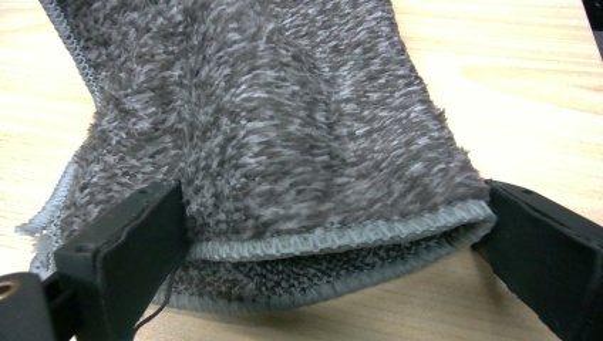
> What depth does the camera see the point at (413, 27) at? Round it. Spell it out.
Six inches.
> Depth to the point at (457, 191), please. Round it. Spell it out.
Three inches.
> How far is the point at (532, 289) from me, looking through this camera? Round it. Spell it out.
Three inches.
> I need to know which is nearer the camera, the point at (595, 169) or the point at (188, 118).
The point at (188, 118).
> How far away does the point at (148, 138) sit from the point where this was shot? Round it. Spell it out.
Three inches.
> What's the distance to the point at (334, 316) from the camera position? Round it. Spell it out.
Four inches.
